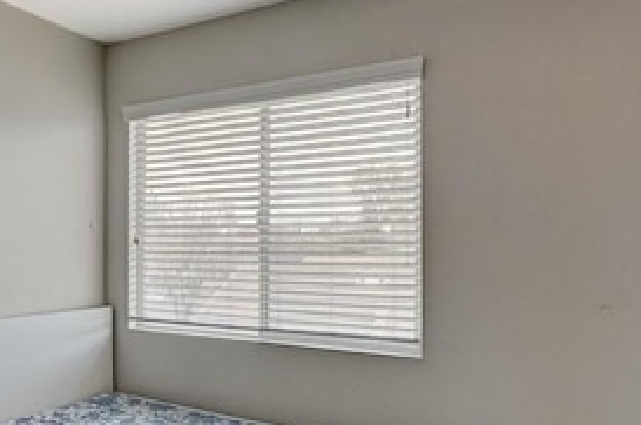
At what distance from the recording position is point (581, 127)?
97.9 inches

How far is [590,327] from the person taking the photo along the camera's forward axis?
2440 mm

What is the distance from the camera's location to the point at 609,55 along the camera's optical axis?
97.3 inches

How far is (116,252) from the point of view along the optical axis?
3235 millimetres

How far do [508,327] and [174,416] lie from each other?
4.81 ft

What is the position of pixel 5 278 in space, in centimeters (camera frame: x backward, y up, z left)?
(-261, -31, 148)

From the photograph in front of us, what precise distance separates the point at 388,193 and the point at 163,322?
1334 millimetres

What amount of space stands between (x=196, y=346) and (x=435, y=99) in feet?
5.22

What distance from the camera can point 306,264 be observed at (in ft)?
9.28

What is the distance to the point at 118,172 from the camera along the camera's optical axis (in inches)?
128

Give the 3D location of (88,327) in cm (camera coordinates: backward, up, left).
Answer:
(-297, -60, 122)

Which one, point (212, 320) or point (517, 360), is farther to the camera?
point (212, 320)

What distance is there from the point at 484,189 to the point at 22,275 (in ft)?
6.82

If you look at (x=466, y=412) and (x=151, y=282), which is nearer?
(x=466, y=412)

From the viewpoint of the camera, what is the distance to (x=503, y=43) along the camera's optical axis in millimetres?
2590

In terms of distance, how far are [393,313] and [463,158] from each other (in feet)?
2.25

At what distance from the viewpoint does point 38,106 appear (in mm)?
2841

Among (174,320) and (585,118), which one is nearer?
(585,118)

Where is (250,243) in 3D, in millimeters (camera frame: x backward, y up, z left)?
(-2954, -154, 365)

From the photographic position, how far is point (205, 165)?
10.0ft

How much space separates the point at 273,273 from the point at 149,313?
774 mm
